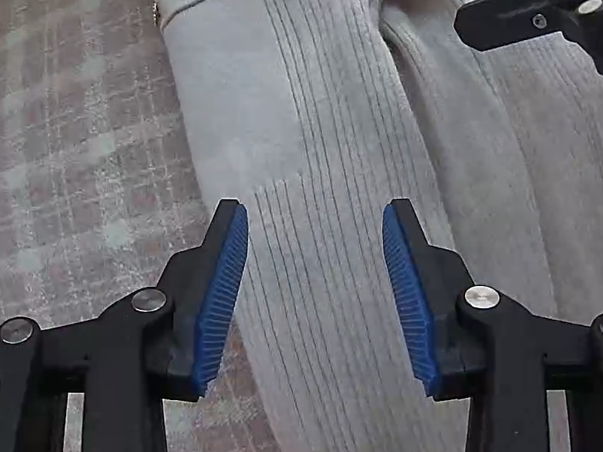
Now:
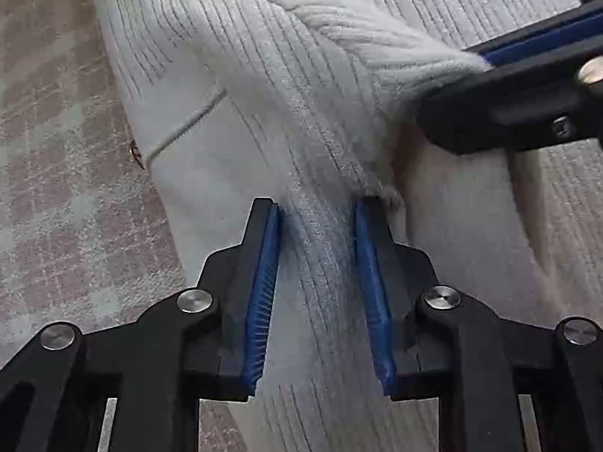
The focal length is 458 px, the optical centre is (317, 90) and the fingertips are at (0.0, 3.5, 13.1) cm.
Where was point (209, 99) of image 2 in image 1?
out of view
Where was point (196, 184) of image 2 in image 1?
[211, 39]
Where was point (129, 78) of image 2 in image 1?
out of view
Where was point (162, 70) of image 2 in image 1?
out of view
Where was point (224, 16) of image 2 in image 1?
out of view
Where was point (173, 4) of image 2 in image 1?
out of view
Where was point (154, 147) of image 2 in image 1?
[181, 5]
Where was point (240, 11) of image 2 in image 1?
out of view
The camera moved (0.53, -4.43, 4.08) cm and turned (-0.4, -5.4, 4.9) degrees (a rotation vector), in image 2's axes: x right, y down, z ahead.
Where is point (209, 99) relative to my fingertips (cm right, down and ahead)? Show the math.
Same point in image 1: out of view, so can't triangulate
Depth by eye ≈ 13.0 cm
Right of the camera = (x − centre x) × depth / focal length = (209 − 317) × 13.0 / 458 = -3.1 cm
Down from the camera = (y − centre y) × depth / focal length = (99 − 90) × 13.0 / 458 = 0.3 cm
Offset = (right, down, depth) − fingertips = (-3.1, 0.3, 13.0) − (0.0, 3.5, 13.1) = (-3.1, -3.2, -0.1) cm
Is that point where the fingertips would close? no
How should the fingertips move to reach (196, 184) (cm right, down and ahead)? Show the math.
Same point in image 1: (211, 39)
Lens distortion: small
With the camera's turn undone = (211, 39) rotated by (0.4, 5.4, -4.9) degrees = (252, 44)
Shift in y = 44 − 184 = -140 px
Pixels from centre = 44 − 90 = -46 px
Depth = (focal length × move down − pixels from centre × move ahead) / shift = (458 × (-4.43) − (-46) × 4.08) / (-140) = (-2028.94 − (-187.68)) / (-140) = -1841.26 / (-140) = 13.2 cm
Right of the camera ≈ -3.6 cm
Down from the camera ≈ 2.8 cm
Offset = (right, down, depth) − fingertips = (-3.6, 2.8, 13.2) − (0.0, 3.5, 13.1) = (-3.6, -0.7, 0.1) cm
Is that point where the fingertips would close? maybe
